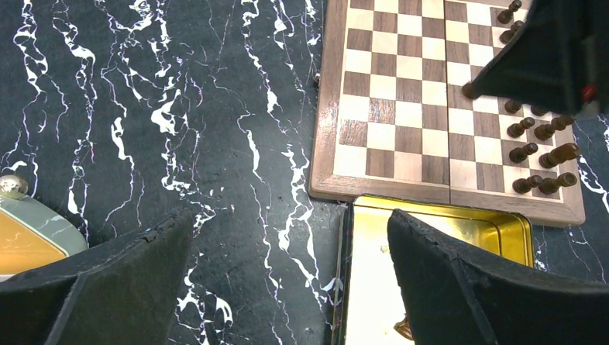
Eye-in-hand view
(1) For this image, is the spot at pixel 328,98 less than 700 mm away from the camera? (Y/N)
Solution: Y.
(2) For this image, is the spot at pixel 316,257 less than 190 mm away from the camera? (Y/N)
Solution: N.
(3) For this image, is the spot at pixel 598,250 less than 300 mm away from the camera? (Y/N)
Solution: N.
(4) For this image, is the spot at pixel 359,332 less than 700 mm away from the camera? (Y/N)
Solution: Y.
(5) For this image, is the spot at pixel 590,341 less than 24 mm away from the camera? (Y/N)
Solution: N.
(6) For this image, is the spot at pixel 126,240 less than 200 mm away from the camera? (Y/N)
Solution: Y.
